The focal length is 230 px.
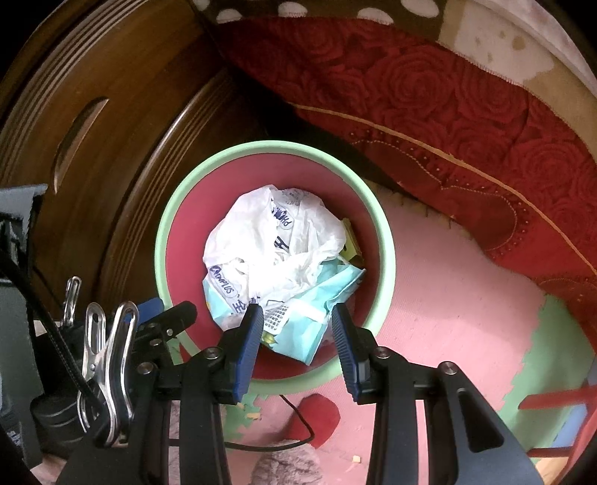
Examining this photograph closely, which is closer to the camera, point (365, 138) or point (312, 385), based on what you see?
point (312, 385)

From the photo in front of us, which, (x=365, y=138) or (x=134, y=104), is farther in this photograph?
(x=365, y=138)

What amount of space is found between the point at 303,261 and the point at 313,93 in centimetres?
18.4

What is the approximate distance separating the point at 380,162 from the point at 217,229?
0.24 m

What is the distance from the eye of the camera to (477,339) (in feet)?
1.15

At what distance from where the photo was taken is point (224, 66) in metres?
0.21

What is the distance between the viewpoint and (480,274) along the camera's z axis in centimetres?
37.5

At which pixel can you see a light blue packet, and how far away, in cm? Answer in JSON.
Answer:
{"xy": [325, 299], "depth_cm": 18.2}

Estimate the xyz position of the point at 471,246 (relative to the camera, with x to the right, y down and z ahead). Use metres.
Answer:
(0.370, -0.008, 0.387)

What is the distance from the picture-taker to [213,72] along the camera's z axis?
20.6 centimetres

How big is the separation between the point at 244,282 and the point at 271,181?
0.11 meters

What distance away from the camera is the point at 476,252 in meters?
0.38

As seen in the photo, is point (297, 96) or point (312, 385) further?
point (297, 96)

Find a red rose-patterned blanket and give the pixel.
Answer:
(466, 123)

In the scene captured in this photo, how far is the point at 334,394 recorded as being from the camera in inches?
14.98

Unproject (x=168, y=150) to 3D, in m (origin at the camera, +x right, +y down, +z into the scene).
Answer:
(-0.145, -0.113, 0.215)

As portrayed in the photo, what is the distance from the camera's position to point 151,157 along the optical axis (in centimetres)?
19.8

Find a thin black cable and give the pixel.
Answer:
(311, 431)

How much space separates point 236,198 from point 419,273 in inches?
13.85

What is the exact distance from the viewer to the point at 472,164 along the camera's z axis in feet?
0.66
